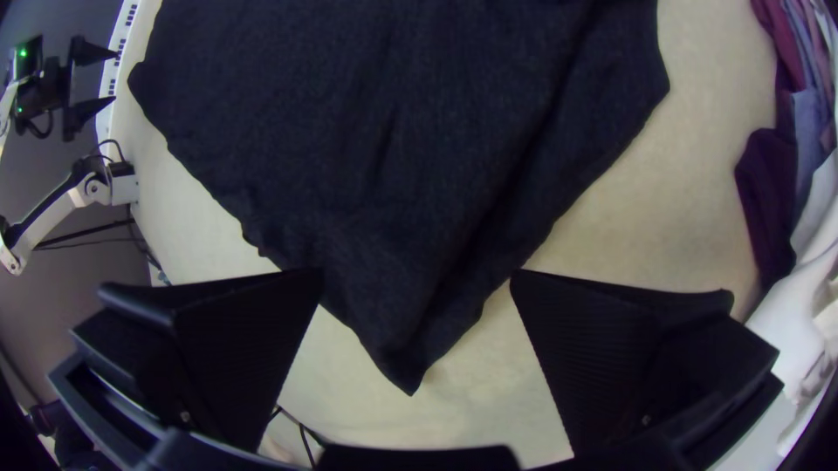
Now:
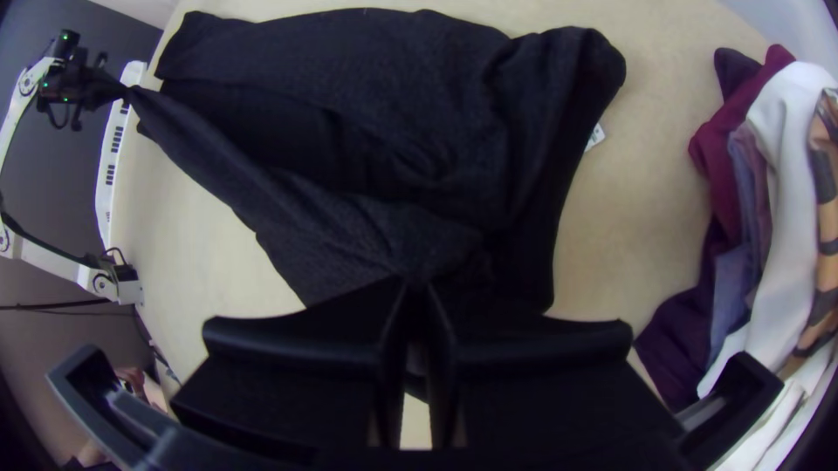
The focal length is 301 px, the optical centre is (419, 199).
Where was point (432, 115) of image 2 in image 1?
out of view
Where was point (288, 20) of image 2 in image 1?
out of view
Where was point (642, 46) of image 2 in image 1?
out of view
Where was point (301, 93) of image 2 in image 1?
out of view
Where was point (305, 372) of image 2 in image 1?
on the gripper
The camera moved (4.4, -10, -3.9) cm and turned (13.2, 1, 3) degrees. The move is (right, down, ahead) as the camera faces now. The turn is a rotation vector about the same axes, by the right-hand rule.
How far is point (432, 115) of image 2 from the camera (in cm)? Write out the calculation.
Match in image 1: out of view, so can't triangulate
Depth by eye: about 17.8 cm
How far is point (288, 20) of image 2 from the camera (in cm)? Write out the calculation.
Match in image 1: out of view, so can't triangulate
Depth by eye: about 23.4 cm
